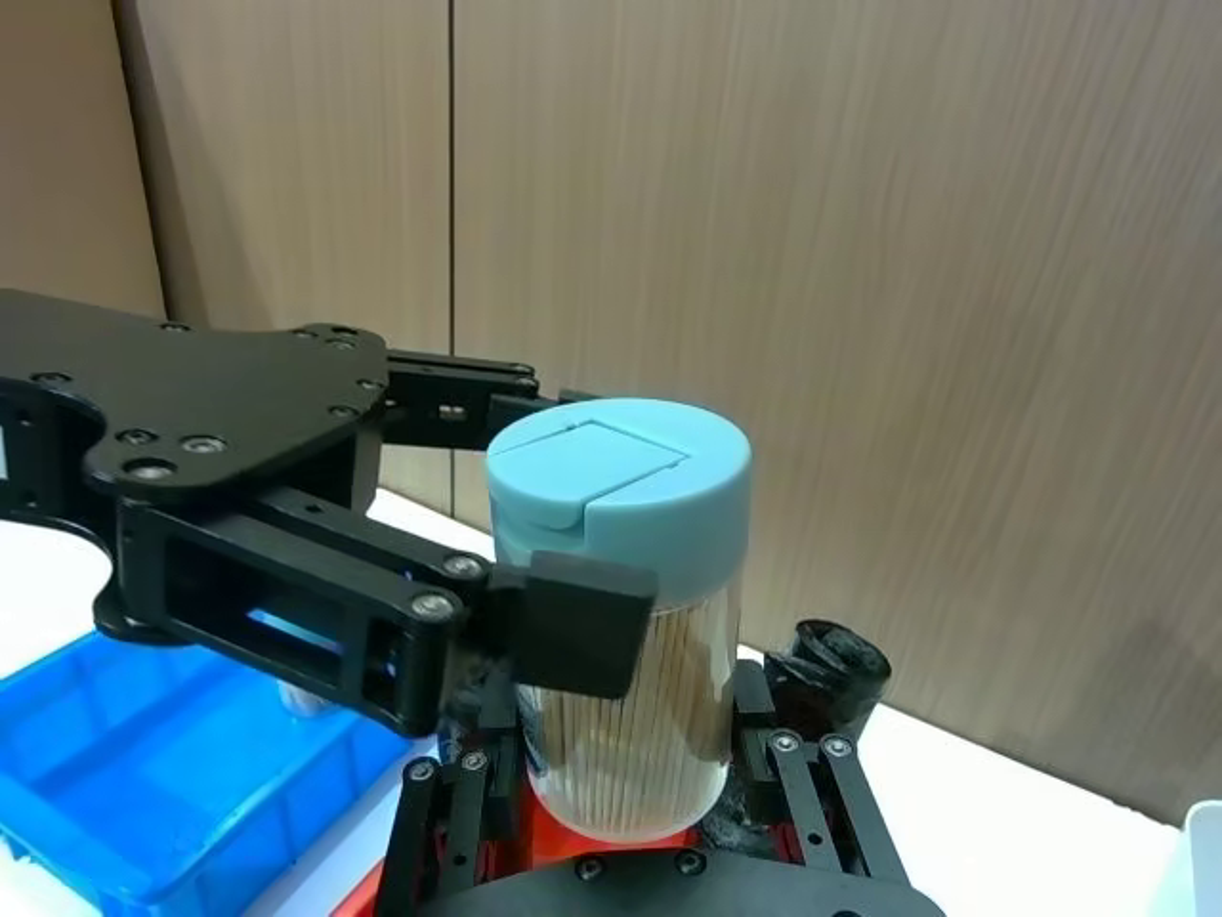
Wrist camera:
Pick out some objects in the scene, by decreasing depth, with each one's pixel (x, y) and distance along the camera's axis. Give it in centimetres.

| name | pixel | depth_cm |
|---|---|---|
| blue plastic bin | [155, 782] | 43.1 |
| black plastic object | [831, 679] | 33.5 |

